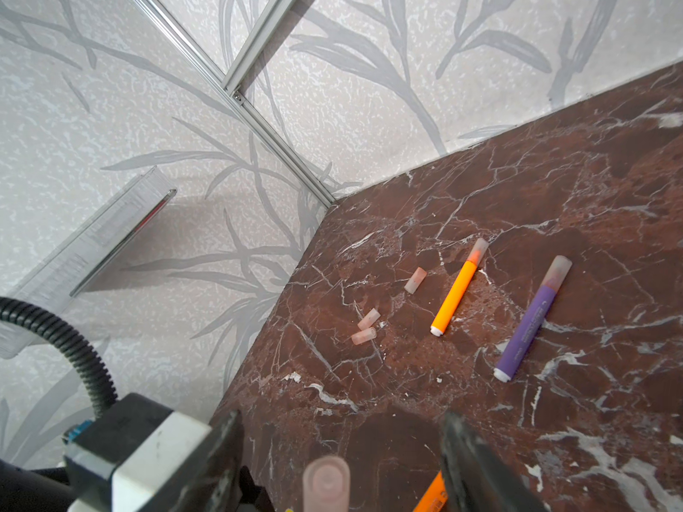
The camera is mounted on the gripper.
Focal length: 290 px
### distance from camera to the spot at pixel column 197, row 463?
69 mm

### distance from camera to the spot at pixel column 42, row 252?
515 mm

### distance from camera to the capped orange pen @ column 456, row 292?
359 mm

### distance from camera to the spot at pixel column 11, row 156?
500 mm

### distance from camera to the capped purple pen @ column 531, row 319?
280 mm

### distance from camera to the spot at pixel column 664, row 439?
193 mm

